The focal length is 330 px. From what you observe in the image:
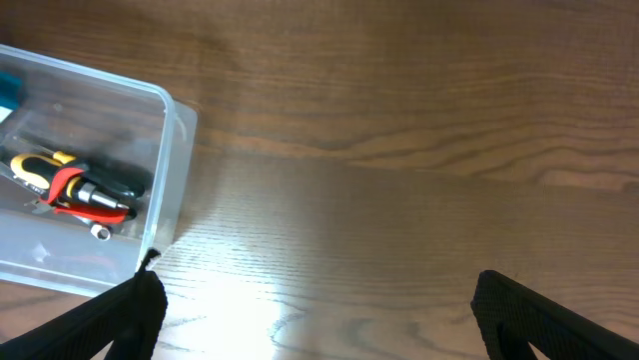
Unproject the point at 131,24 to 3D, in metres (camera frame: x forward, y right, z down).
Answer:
(0.341, -0.197, -0.164)

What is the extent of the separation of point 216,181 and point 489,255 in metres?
0.329

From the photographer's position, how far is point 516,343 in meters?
0.079

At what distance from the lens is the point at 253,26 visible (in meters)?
0.344

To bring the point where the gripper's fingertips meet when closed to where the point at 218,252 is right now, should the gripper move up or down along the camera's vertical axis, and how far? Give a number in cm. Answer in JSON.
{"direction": "down", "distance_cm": 5.0}

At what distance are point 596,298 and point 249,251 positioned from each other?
0.422 m

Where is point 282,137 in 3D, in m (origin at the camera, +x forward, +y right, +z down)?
(0.359, -0.038, -0.045)

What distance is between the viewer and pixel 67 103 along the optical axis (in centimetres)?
34.8

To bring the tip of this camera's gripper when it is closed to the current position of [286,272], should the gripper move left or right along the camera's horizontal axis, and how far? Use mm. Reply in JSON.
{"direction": "left", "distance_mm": 35}

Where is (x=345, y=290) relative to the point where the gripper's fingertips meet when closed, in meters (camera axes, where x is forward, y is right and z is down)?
(0.287, 0.035, 0.097)

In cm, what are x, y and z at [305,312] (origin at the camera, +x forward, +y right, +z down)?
(38.4, -1.4, 15.9)

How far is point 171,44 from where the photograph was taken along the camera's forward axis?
34.4 cm

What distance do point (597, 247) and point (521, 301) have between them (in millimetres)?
422

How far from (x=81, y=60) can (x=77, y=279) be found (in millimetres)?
246

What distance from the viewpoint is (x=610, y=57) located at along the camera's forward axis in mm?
356

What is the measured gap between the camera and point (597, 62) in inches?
14.03

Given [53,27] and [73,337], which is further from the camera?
[53,27]

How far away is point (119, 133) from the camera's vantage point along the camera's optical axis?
1.160 ft

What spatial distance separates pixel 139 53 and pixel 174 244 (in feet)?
0.699

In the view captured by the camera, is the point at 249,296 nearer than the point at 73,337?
No

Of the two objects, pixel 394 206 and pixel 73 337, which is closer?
pixel 73 337

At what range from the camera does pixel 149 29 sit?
0.342 metres

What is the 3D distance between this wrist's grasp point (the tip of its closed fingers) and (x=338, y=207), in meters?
0.276

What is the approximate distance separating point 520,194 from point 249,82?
33.3 centimetres

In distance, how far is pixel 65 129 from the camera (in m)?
0.352
